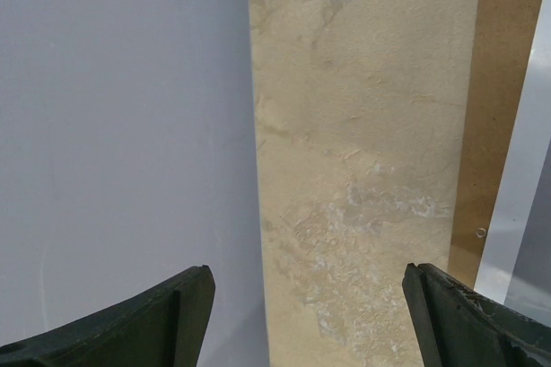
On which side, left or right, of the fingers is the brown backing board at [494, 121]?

Right.

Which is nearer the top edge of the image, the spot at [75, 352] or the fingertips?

The fingertips.

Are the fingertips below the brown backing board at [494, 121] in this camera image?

Yes.

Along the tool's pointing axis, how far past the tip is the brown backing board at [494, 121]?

Approx. 36 mm.

